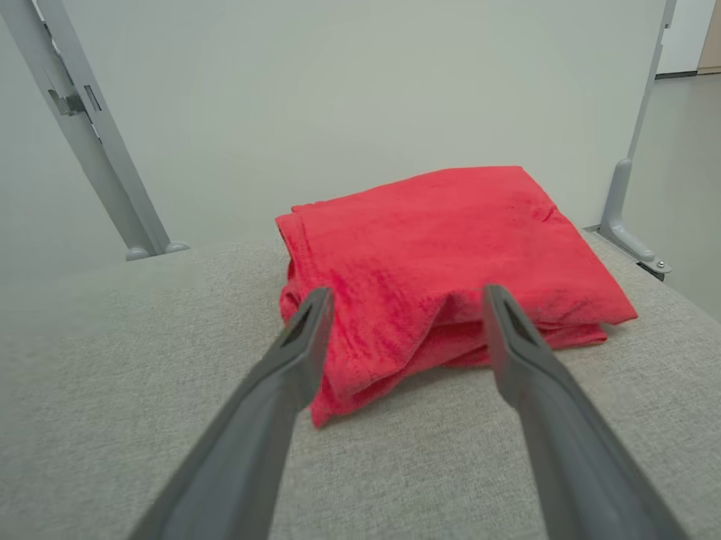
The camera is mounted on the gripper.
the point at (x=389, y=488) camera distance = 6.4 in
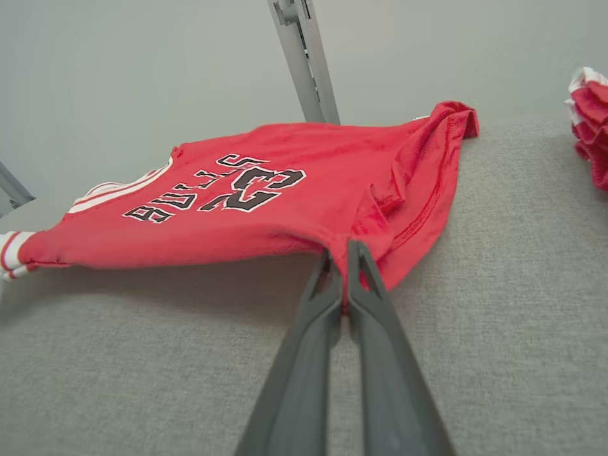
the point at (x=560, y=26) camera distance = 17.5 in
